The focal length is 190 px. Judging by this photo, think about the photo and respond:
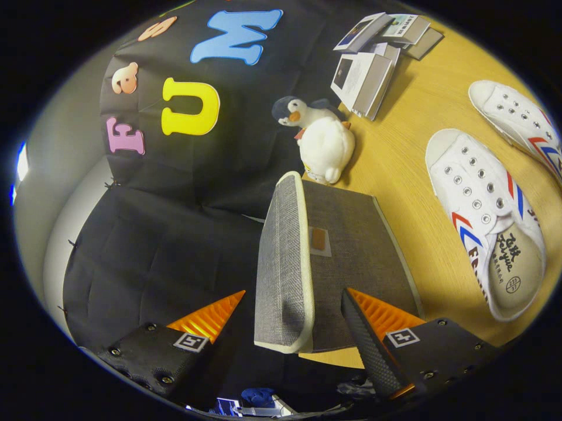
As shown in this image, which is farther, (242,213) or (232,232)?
(242,213)

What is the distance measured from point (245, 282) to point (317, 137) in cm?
82.2

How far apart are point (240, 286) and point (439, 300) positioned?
888 millimetres

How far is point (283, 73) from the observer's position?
0.55 m

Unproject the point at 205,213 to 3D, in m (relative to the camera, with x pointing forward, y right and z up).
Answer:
(1.085, -0.449, -0.015)

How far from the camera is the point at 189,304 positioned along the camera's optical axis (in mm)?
742

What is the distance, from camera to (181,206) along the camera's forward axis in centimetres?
105.7

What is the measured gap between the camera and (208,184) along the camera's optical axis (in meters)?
1.04

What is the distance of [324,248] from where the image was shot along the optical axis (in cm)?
20.1

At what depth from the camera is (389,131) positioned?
1.026 feet

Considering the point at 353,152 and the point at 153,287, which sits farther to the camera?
the point at 153,287

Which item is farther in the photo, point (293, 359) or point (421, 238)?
point (293, 359)

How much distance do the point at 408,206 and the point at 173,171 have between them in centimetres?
111.6

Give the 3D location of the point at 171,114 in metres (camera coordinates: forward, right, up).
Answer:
(0.685, -0.523, 0.521)

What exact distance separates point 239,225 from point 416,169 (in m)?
0.99

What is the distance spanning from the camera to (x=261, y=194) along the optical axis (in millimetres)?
1091

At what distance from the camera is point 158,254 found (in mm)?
845

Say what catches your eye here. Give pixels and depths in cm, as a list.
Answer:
- grey fabric storage box [364, 263]: 20.3 cm
- yellow wooden table [417, 122]: 23.5 cm
- plush penguin [323, 142]: 41.4 cm
